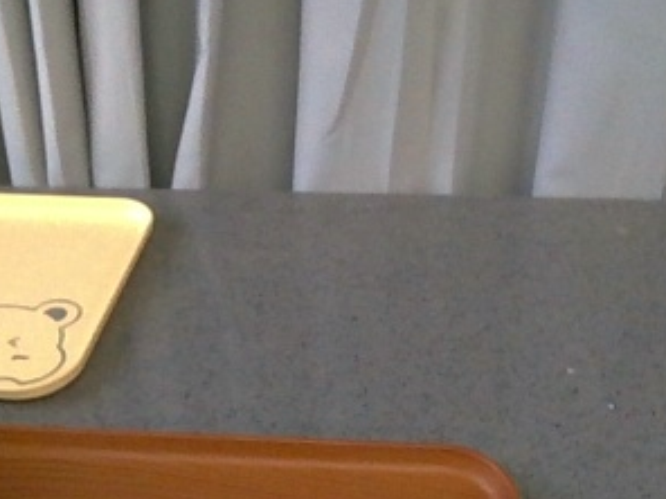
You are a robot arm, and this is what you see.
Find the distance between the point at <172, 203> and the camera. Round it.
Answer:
Around 0.70 meters
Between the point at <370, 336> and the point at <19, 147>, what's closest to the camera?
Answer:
The point at <370, 336>
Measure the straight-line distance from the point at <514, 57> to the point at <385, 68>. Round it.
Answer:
Around 0.10 meters
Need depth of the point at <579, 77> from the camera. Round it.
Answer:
Around 0.64 meters
